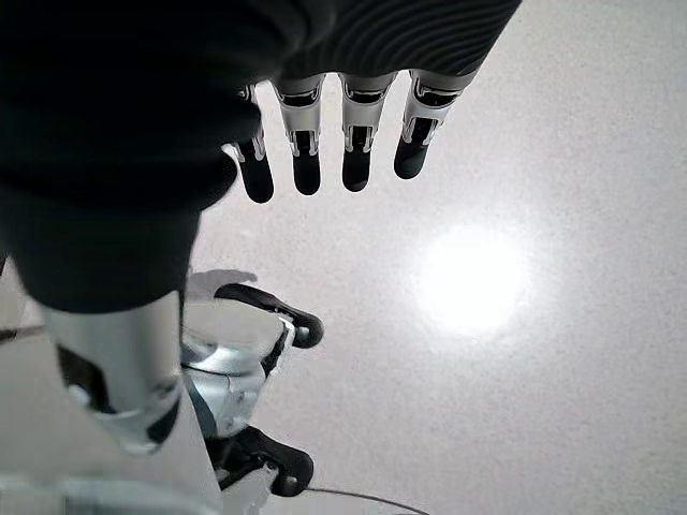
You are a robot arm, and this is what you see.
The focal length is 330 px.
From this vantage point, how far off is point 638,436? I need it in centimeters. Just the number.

55.6

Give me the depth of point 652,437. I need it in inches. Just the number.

21.8

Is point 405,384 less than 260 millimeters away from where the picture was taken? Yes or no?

No.

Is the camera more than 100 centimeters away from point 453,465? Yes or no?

No.

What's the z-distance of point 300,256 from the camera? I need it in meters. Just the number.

0.638

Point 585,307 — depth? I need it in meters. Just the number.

0.584

